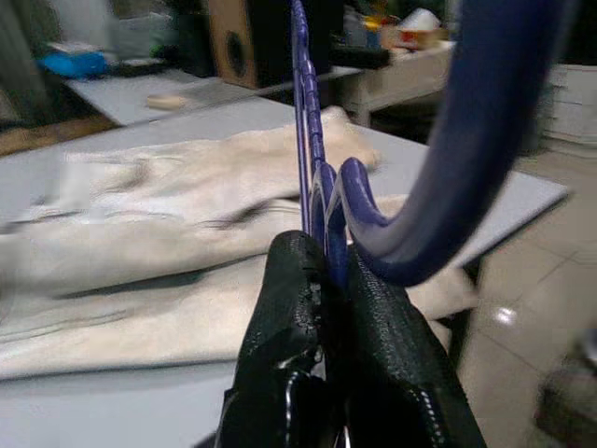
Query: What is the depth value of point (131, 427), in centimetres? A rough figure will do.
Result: 22 centimetres
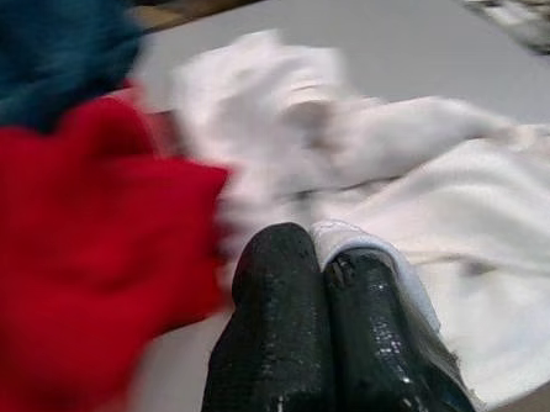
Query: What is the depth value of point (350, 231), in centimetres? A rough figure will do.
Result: 9 centimetres
